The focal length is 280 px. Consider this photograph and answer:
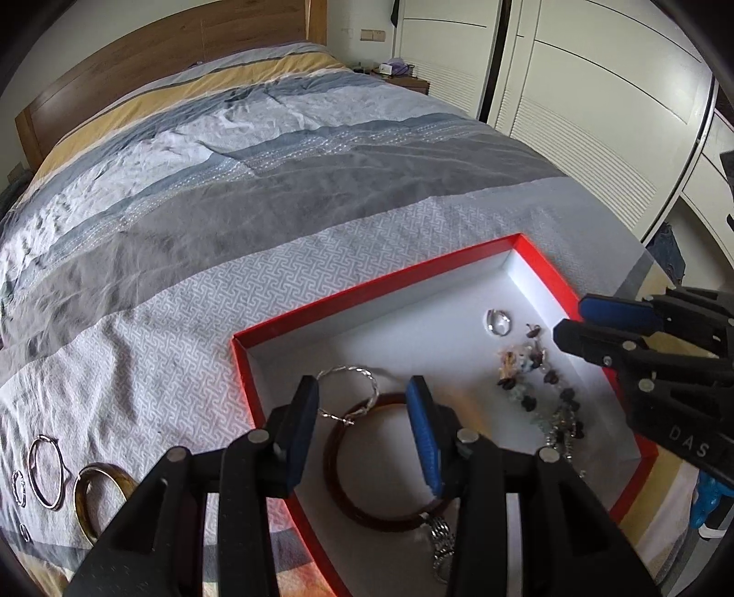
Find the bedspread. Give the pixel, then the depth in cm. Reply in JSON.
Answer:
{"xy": [193, 285], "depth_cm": 18.6}

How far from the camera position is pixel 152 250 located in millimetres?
211

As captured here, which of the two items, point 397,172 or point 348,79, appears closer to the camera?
point 397,172

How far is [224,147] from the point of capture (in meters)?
0.343

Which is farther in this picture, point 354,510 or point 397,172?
point 397,172

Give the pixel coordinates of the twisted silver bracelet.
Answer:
(353, 395)

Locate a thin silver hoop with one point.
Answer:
(45, 471)

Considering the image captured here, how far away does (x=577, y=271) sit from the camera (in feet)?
0.696

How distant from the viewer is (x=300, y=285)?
7.38 inches

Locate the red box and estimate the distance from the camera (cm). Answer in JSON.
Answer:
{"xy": [381, 280], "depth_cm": 15.1}

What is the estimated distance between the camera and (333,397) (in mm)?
149

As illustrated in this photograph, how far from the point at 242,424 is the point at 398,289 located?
0.118m

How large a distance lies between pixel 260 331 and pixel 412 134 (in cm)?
39.8

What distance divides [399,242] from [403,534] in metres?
0.198

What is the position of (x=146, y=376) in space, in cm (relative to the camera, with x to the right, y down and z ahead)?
(-14.7, 4.6, 14.6)

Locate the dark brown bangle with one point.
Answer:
(381, 464)

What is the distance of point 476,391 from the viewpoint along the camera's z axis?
15.5 centimetres

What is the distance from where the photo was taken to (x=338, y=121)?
40.1 centimetres

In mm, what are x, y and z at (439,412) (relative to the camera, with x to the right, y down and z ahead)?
(27, 36, 92)

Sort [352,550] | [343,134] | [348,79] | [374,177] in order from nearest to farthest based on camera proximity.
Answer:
[352,550] → [374,177] → [343,134] → [348,79]

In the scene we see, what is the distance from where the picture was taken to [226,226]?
22.6cm

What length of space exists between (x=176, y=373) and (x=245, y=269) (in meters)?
0.090
